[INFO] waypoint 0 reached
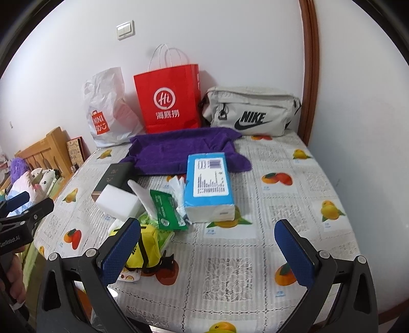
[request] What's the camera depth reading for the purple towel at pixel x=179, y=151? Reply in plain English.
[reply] Roughly 50.6 cm from the viewpoint.
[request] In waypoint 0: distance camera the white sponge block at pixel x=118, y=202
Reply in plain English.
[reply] Roughly 25.4 cm from the viewpoint.
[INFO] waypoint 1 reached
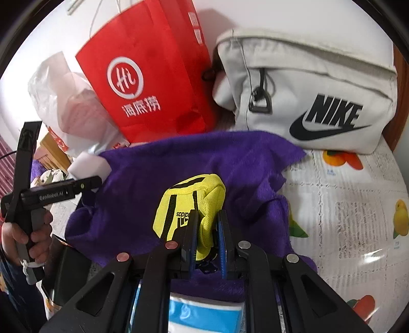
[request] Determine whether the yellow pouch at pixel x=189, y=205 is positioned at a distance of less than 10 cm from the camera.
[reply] nope
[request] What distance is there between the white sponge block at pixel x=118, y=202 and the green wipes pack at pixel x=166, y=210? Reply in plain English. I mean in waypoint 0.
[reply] Around 9.7 cm, point to point.
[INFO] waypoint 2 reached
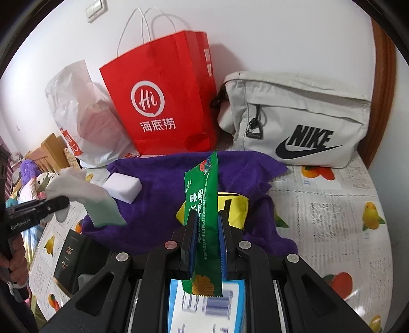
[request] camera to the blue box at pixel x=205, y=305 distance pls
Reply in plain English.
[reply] Close to 11.7 cm.
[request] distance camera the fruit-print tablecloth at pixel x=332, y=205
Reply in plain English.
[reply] Approximately 22.0 cm.
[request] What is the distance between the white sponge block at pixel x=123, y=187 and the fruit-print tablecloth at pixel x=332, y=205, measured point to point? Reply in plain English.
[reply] Just about 41.0 cm.
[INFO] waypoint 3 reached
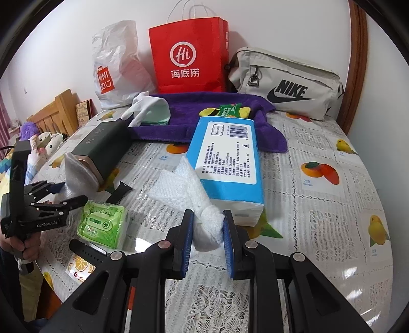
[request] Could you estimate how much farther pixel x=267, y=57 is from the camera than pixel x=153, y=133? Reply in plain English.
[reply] 4.4 cm behind.
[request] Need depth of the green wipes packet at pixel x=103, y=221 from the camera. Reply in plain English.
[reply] Roughly 15.4 cm from the viewpoint.
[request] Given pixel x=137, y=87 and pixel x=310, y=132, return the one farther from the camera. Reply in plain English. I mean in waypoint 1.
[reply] Pixel x=137, y=87, it's more distant.
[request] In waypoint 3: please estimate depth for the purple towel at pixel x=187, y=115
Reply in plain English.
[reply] Maybe 37.6 cm.
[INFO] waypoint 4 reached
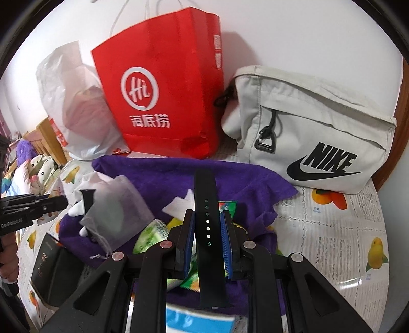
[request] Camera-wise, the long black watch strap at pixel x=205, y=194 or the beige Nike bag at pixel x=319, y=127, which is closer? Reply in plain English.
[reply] That's the long black watch strap.
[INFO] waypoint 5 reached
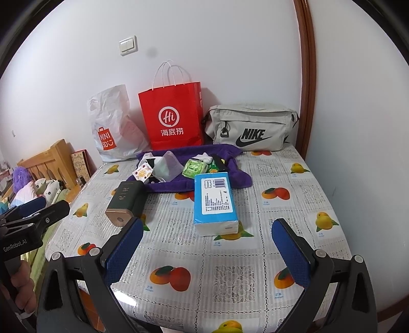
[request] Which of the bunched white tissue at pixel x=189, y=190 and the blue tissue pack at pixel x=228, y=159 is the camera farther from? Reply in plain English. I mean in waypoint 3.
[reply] The blue tissue pack, it's more distant.
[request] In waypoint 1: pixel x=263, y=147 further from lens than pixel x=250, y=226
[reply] yep
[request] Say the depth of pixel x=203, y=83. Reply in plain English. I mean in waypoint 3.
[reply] Close to 42.7 cm.
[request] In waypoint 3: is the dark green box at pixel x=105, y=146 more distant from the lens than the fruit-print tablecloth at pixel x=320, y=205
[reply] yep
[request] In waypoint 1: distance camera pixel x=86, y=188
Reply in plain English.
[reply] 17.3 cm, roughly.
